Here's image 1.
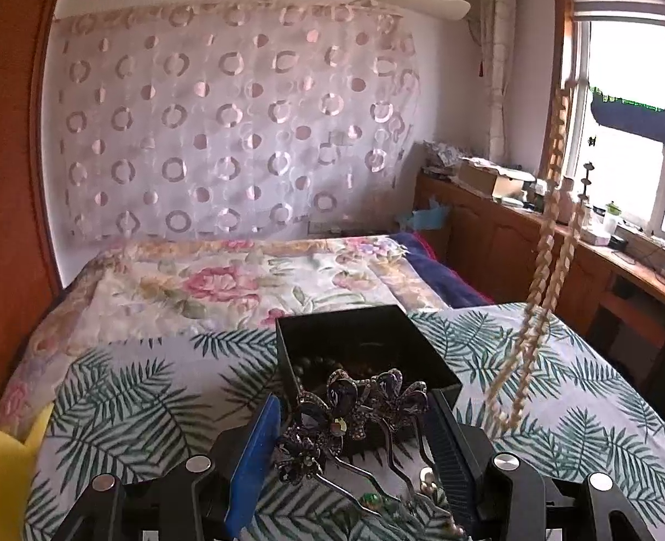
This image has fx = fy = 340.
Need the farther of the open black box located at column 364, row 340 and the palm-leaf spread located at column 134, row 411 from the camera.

open black box

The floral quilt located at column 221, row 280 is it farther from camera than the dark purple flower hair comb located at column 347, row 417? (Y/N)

Y.

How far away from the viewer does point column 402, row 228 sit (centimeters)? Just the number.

201.1

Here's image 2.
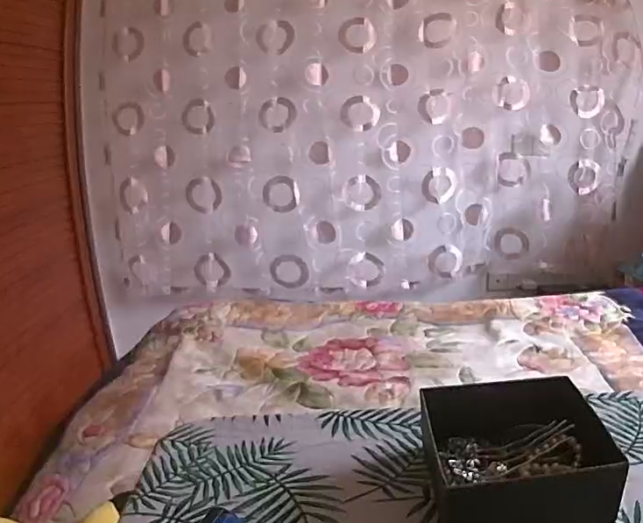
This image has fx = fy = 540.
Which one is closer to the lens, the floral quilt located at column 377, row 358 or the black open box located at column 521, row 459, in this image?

black open box

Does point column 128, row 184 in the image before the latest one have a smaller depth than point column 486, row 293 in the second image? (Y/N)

Y.

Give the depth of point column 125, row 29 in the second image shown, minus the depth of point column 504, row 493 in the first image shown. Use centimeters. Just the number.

199.4

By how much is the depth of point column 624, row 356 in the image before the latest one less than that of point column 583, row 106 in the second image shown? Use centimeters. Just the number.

83.3

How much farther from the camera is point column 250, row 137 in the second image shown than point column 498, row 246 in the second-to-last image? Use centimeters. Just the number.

54.0

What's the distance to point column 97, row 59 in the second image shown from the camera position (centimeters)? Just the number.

208.3

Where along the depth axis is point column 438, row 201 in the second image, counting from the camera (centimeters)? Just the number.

216.9

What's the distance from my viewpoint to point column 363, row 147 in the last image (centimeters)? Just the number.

213.2

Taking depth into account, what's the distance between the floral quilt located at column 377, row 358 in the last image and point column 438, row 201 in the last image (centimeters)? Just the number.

109.4

